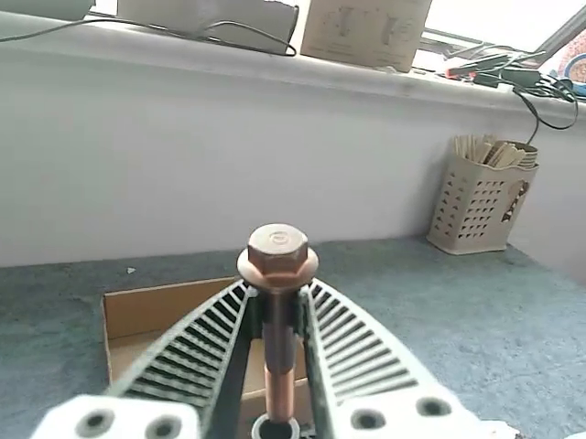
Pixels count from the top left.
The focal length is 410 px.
distance camera pixel (x=376, y=137)
A rough figure will do.
60 cm
What's the camera depth reading for pixel (x=478, y=251)? A rough figure will do.
71 cm
Is the camera more than 39 cm away from pixel (x=558, y=247)? Return a boolean.
True
